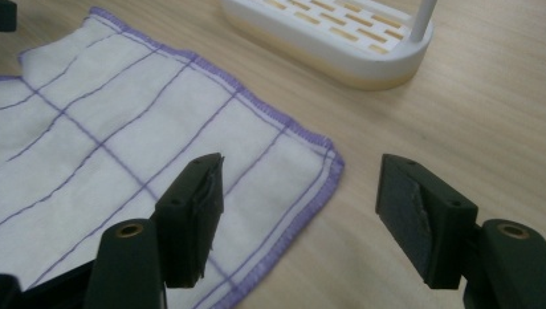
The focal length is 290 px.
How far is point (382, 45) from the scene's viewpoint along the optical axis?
0.610 feet

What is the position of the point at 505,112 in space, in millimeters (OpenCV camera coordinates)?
(135, -25, 166)

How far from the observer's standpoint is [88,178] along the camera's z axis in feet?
0.583

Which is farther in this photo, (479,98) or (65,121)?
(65,121)

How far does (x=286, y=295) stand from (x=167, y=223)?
8.7cm

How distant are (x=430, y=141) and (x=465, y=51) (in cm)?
8.1

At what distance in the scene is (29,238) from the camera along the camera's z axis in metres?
0.162

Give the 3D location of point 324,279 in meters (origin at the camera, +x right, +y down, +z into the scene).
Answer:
(0.024, 0.058, 0.134)

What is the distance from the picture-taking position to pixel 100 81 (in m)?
0.220

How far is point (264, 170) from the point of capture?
166 millimetres

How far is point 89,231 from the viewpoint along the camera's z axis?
160 mm

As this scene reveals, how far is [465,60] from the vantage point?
0.620 ft

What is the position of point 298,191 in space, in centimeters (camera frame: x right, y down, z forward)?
(1.4, 2.0, 15.7)

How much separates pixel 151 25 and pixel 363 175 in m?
0.217

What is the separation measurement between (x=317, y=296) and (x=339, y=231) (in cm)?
3.2

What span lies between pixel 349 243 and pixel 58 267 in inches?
5.99

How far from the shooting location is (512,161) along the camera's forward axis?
0.495ft

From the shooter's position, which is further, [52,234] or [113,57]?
[113,57]

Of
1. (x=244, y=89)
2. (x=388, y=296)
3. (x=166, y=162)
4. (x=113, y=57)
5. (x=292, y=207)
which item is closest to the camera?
(x=388, y=296)

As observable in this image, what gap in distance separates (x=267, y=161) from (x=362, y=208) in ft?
0.193

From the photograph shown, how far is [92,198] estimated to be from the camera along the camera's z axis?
0.559 ft

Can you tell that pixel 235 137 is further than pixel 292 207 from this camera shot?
Yes

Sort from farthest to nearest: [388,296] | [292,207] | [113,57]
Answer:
[113,57], [292,207], [388,296]
